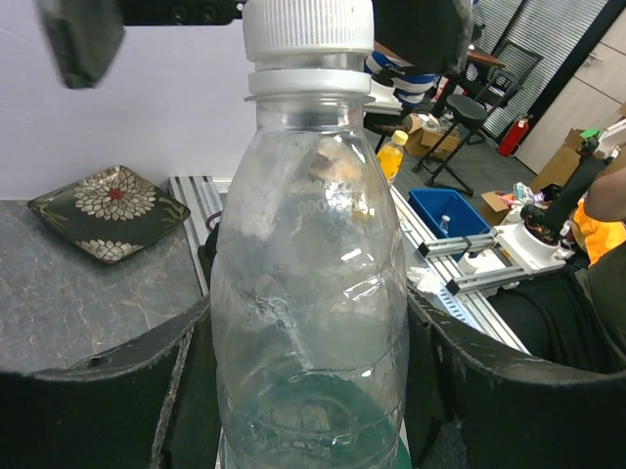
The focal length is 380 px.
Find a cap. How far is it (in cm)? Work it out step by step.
Position in the image: (279, 26)
Edge pixels: (244, 30), (373, 30)
Size in pixels = 373 - 244 = 129 px
True size ~ 2.9 cm
Depth = focal length * true size / size in pixels = 380 * 2.9 / 129 = 8.5 cm
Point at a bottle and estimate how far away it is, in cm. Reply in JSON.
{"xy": [309, 273], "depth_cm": 8.7}
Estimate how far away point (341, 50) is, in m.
0.083
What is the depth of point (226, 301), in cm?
9.4
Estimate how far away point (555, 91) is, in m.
3.442
